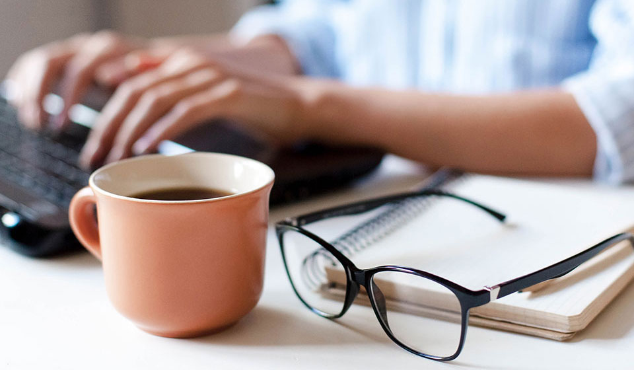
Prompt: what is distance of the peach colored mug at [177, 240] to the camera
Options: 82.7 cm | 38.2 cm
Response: 38.2 cm

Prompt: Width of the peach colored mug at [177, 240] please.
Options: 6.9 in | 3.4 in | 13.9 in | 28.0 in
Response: 3.4 in

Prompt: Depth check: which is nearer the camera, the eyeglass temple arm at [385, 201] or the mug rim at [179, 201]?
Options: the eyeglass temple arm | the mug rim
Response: the mug rim

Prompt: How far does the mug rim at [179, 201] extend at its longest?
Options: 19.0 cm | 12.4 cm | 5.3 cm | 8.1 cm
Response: 8.1 cm

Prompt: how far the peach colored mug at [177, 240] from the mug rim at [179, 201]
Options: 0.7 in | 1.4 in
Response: 0.7 in

